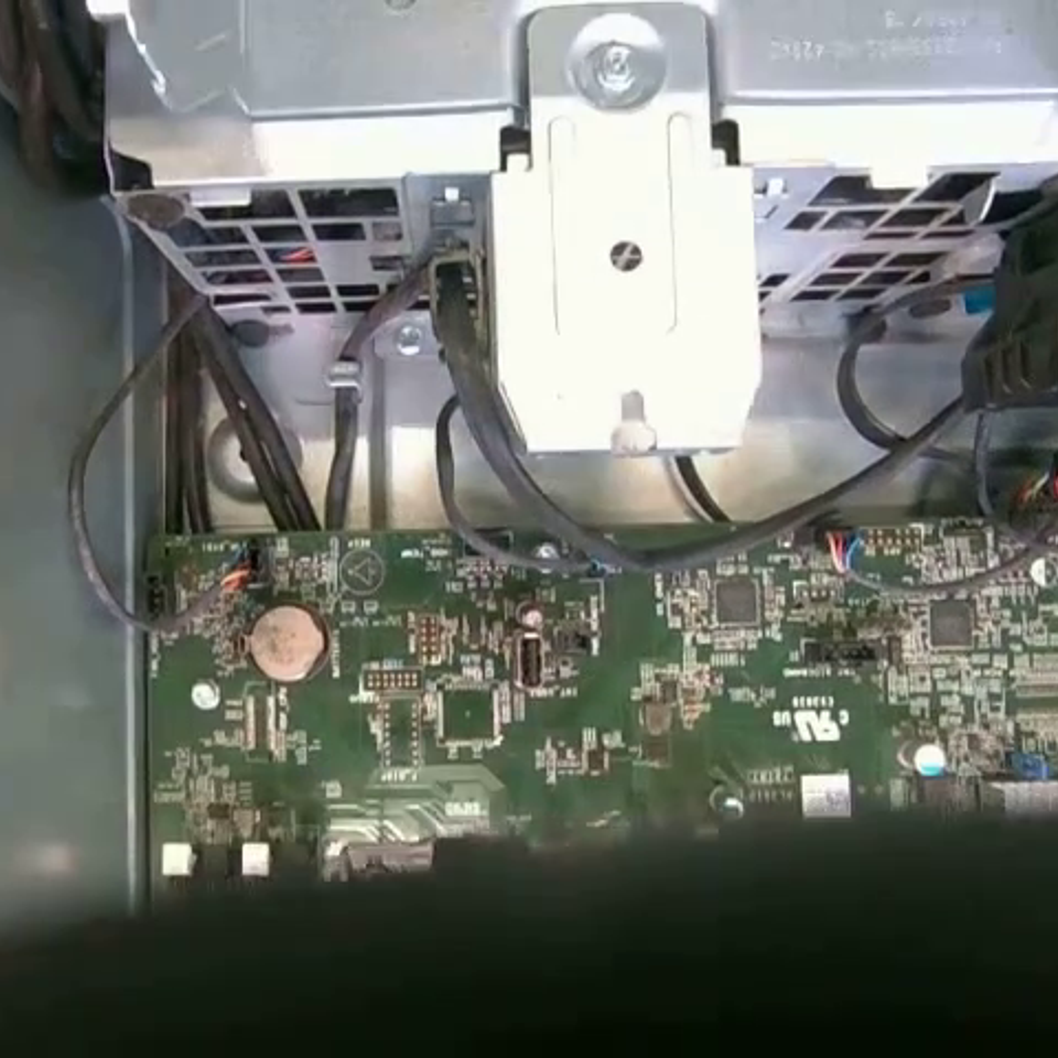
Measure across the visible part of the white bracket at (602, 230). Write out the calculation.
Actual size ≈ 4.9 cm
Endpoints: (486, 230), (752, 230)
Size in the image = 752 - 486 = 266 px
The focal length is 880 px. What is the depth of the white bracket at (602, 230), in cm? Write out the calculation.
Distance = focal length × actual size / size in the image = 880 × 4.9 / 266 = 16.2 cm
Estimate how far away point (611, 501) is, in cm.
25.2
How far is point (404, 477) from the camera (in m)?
0.255
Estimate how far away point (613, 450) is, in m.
0.160
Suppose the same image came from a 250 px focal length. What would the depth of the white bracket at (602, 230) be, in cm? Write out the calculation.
Distance = focal length × actual size / size in the image = 250 × 4.9 / 266 = 4.6 cm
